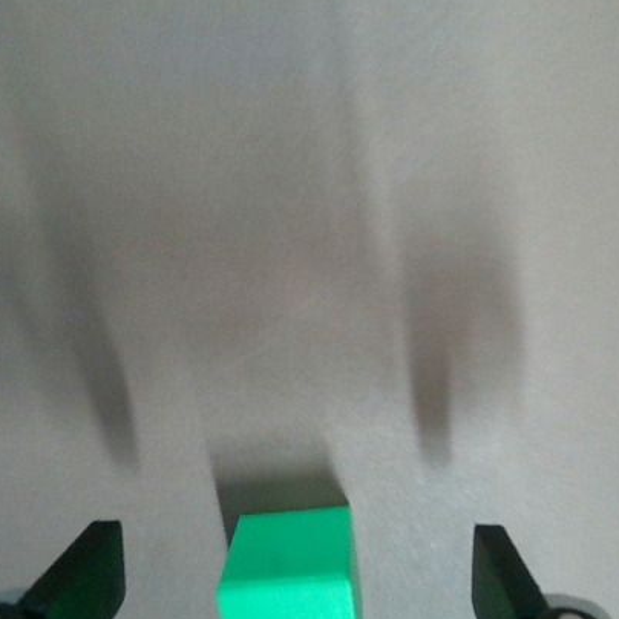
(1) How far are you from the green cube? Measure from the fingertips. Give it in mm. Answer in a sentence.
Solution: The gap from the gripper tips to the green cube is around 25 millimeters.
